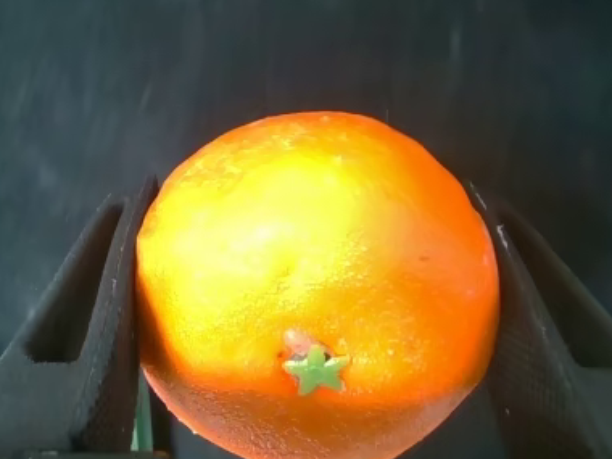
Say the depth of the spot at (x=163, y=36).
12.2cm.

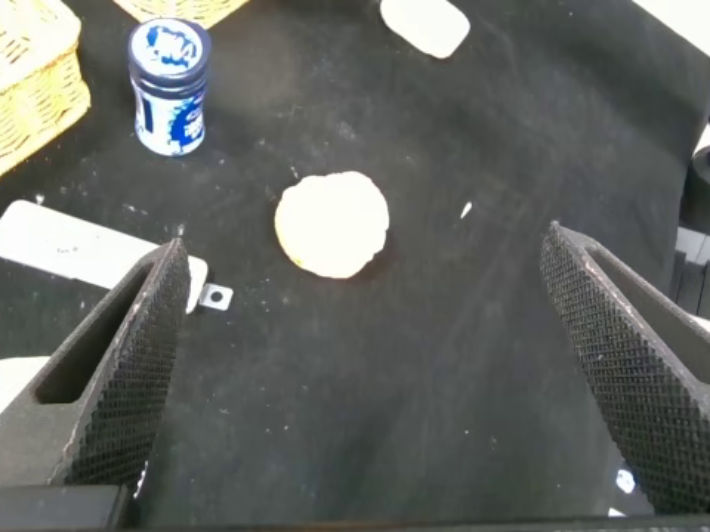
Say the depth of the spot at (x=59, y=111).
31.0cm.

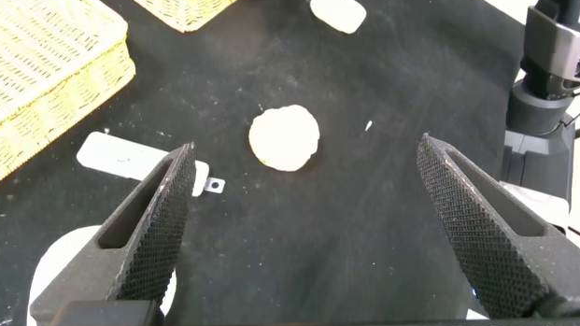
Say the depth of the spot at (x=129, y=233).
8.2cm.

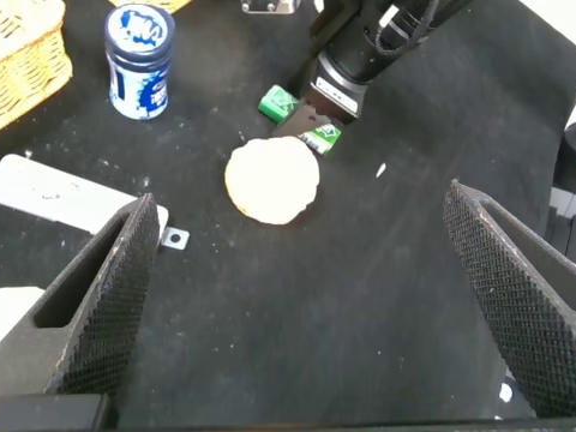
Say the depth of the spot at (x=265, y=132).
37.8cm.

